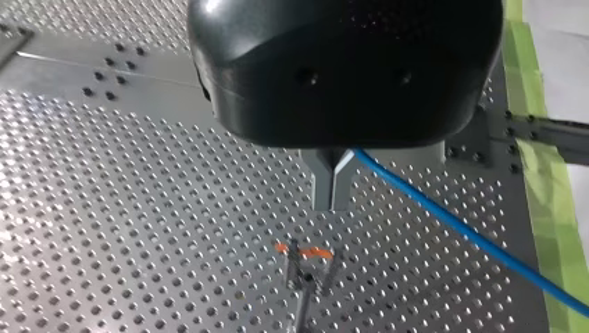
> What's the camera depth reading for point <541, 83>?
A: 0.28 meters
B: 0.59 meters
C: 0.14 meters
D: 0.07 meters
B
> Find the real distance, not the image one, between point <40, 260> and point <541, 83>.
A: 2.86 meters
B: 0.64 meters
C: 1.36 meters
B
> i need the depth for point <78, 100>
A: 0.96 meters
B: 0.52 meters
B
